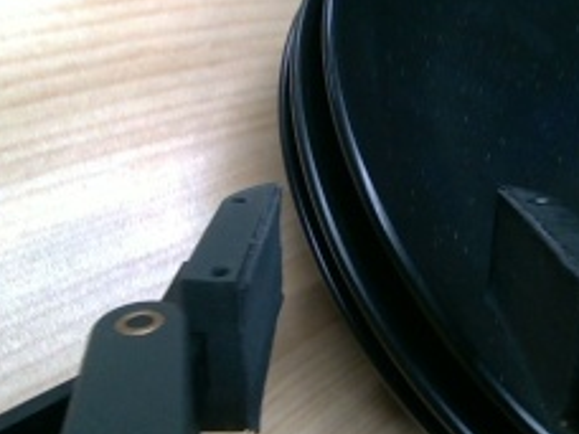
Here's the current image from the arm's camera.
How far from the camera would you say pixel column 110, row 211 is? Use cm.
13.9 cm.
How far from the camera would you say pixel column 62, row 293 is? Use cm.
12.7 cm.
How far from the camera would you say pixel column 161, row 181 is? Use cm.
14.7 cm.
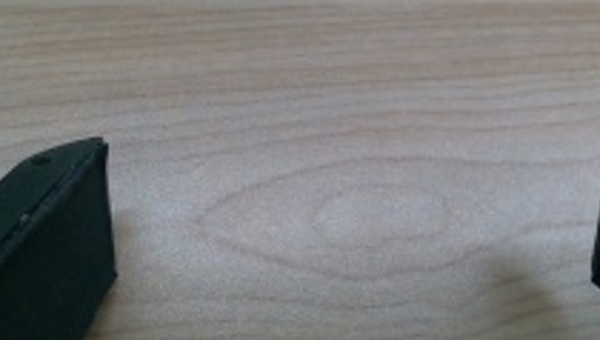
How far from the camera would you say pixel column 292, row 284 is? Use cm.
10.6 cm.
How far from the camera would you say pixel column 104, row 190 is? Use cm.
8.8 cm.
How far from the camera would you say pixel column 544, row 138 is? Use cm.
12.2 cm.
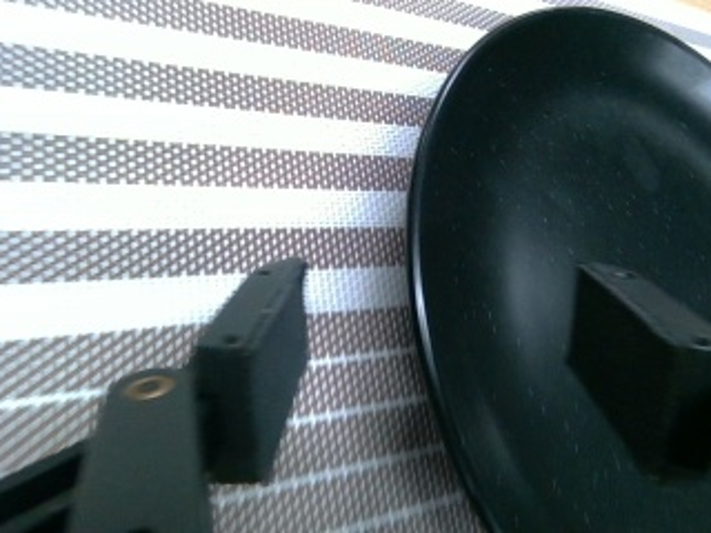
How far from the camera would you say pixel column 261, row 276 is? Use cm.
9.2 cm.
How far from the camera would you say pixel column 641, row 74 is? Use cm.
17.4 cm.
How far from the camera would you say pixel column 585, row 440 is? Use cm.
12.7 cm.
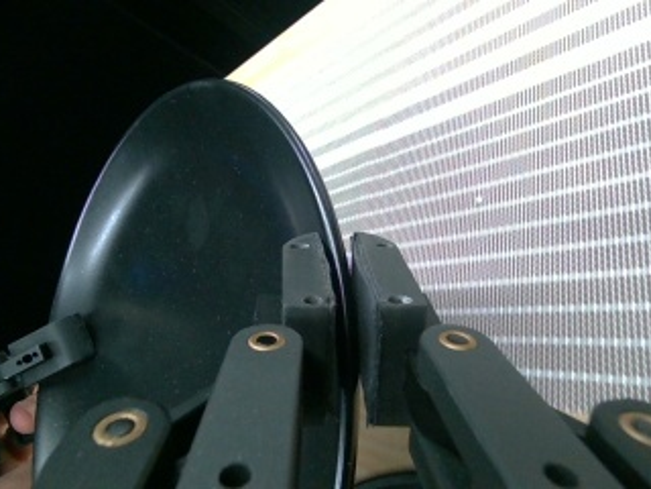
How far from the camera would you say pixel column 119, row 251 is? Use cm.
21.9 cm.
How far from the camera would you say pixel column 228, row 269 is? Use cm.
16.9 cm.
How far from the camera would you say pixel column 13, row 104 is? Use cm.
97.6 cm.
